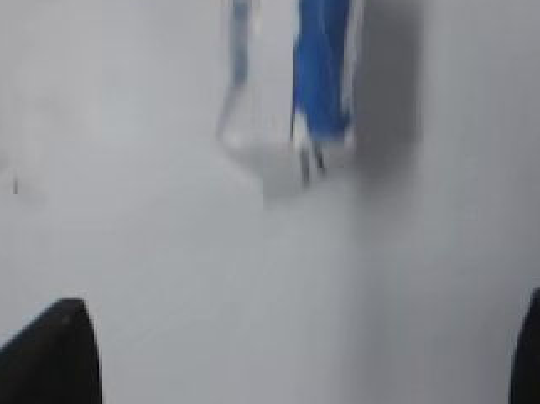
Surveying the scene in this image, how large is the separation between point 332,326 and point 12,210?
12.4cm

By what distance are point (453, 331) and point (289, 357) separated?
61 millimetres

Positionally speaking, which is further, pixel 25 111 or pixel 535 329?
pixel 25 111

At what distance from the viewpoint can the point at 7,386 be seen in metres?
0.095

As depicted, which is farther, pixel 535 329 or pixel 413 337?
pixel 413 337

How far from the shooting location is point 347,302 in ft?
0.982

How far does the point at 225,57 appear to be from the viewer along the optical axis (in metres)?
0.296

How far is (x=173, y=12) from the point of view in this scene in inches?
11.75

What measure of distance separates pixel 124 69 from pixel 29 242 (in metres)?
0.072

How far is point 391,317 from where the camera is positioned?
0.979 feet

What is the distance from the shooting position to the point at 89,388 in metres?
0.117

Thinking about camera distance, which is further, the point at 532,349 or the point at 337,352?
the point at 337,352

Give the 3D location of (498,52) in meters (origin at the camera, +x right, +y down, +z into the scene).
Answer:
(0.082, -0.053, 0.290)

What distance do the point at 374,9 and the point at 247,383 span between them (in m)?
0.144

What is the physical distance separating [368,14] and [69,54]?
0.109 metres

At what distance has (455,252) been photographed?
29.5 cm

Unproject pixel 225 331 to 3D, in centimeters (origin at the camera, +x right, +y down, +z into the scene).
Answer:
(-1.6, 4.7, 30.4)

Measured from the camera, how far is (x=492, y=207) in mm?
293

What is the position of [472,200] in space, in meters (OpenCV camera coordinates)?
(0.073, -0.001, 0.294)

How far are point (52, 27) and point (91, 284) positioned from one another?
0.309 feet

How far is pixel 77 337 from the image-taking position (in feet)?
0.365
